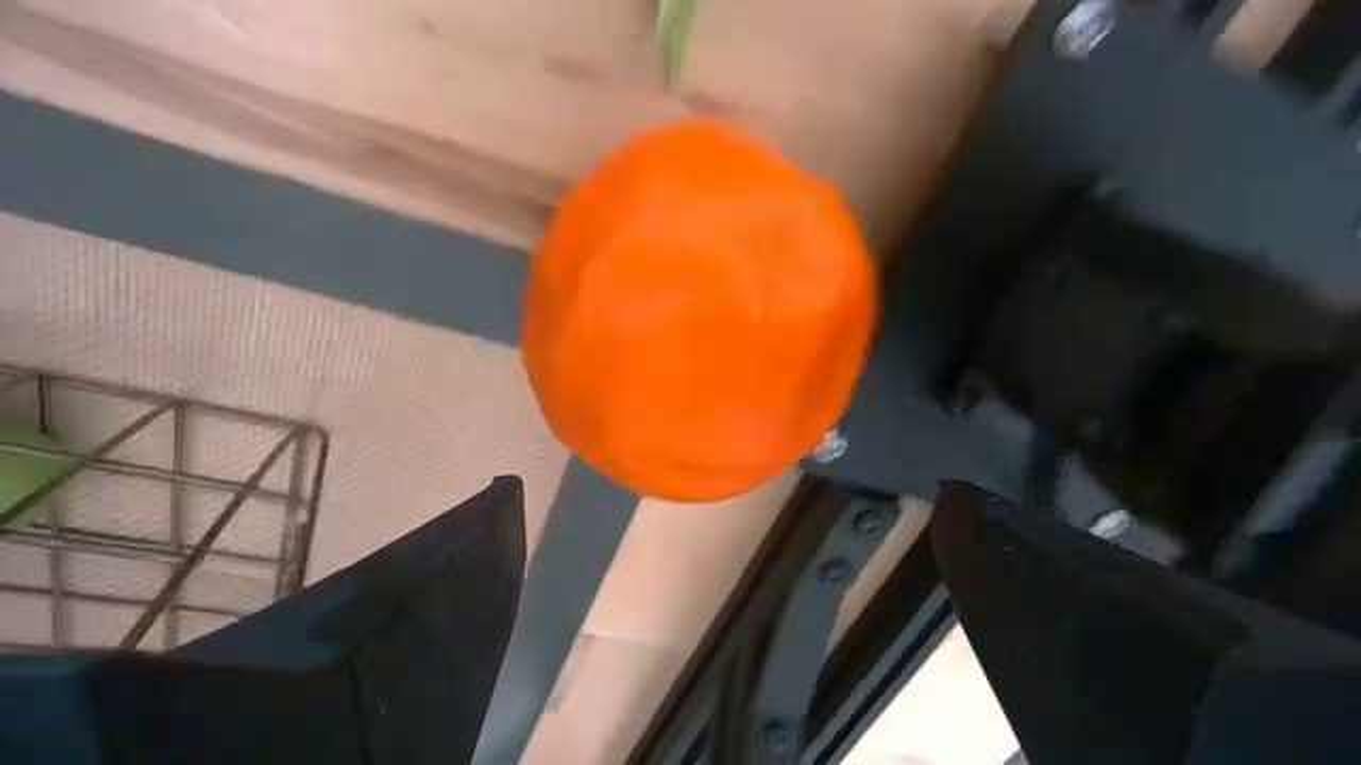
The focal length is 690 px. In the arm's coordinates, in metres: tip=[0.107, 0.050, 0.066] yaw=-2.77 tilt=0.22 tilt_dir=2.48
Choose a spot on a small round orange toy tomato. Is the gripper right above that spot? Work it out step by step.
Small round orange toy tomato: pixel (702, 309)
Spot straight below the gripper: (724, 437)
Offset right in the image ≈ -0.004 m
Offset up in the image ≈ 0.023 m
Image right, in the arm's axes = (cos(yaw), sin(yaw)) = (cos(-2.77), sin(-2.77)) = (-0.932, -0.363)
Image up, in the arm's axes = (-sin(yaw), cos(yaw)) = (0.363, -0.932)
Move = offset right × image right + offset up × image up = -0.004 × (-0.932, -0.363) + 0.023 × (0.363, -0.932) = (0.012, -0.020) m
Goal = tip + move = (0.107, 0.050) + (0.012, -0.020) = (0.119, 0.030) m
Length of the move = √(0.012² + (-0.020)²) = 0.023 m
Lined up (within 0.02 m)? 0.023 ≥ 0.02, so no
